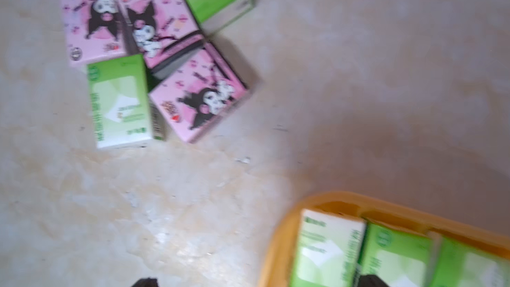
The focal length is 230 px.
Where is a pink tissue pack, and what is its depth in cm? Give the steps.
Location: (168, 36)
Endpoints: (133, 35), (187, 6)
Size in pixels = sqrt((187 - 133)^2 + (35 - 6)^2) = 61 px
Actual size: about 5.4 cm
Distance from the camera = focal length * actual size / size in pixels = 230 * 5.4 / 61 = 20.4 cm
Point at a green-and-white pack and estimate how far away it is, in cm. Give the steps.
Location: (330, 237)
Endpoints: (295, 252), (355, 265)
Size in pixels = sqrt((355 - 295)^2 + (265 - 252)^2) = 61 px
Actual size: about 4.7 cm
Distance from the camera = focal length * actual size / size in pixels = 230 * 4.7 / 61 = 17.7 cm
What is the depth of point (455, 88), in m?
0.22
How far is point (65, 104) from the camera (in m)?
0.24
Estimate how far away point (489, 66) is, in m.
0.22
